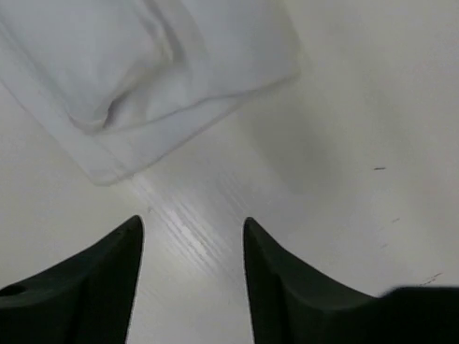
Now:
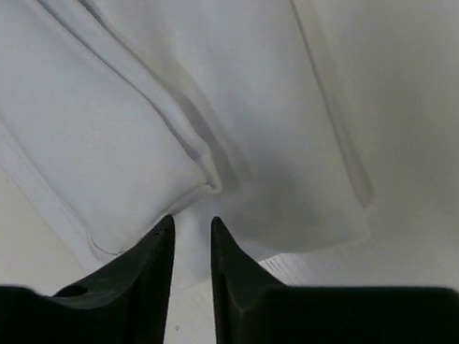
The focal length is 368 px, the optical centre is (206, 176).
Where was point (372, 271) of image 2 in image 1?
[304, 115]
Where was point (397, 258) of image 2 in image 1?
[321, 99]
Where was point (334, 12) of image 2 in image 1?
out of view
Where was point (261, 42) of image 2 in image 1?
out of view
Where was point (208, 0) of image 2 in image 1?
out of view
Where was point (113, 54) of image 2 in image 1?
out of view
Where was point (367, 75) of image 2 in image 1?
out of view
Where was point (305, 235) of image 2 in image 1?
[251, 84]
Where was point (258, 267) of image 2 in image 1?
on the gripper
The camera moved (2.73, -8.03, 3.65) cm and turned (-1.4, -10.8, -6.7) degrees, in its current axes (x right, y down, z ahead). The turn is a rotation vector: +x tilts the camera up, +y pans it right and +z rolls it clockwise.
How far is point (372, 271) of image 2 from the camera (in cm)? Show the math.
In image 1: (304, 115)
Lens distortion: small
Without the rotation = (304, 115) rotated by (1.4, 10.8, 6.7) degrees = (391, 118)
Parallax in y = 118 - 271 = -153 px
Pixels from centre = 118 - 176 = -58 px
Depth = (focal length * move down - pixels from centre * move ahead) / parallax = (368 * (-8.03) - (-58) * 3.65) / (-153) = (-2955.04 - (-211.7)) / (-153) = -2743.34 / (-153) = 17.9 cm
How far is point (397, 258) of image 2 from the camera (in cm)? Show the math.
In image 1: (321, 99)
Lens distortion: small
Without the rotation = (321, 99) rotated by (1.4, 10.8, 6.7) degrees = (414, 102)
Parallax in y = 102 - 258 = -156 px
Pixels from centre = 102 - 176 = -74 px
Depth = (focal length * move down - pixels from centre * move ahead) / parallax = (368 * (-8.03) - (-74) * 3.65) / (-156) = (-2955.04 - (-270.1)) / (-156) = -2684.94 / (-156) = 17.2 cm
